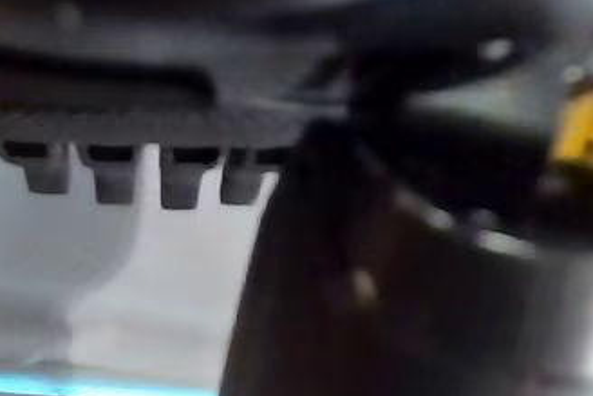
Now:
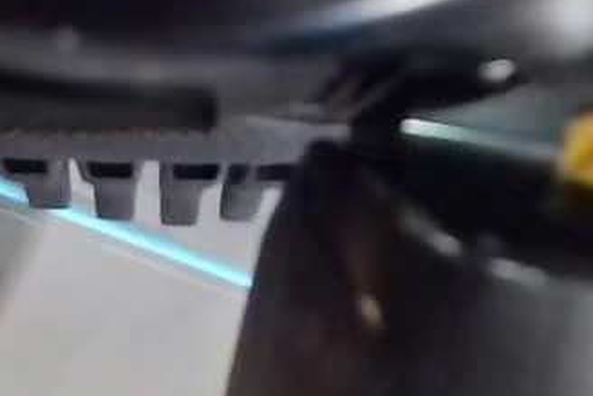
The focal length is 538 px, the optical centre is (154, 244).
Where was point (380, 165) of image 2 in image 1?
on the gripper
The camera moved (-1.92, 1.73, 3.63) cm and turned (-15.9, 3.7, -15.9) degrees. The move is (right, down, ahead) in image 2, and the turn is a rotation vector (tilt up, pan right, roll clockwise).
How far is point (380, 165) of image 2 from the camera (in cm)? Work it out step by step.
Same point in image 1: it moves with the camera, so can't triangulate
Depth ≈ 4.7 cm
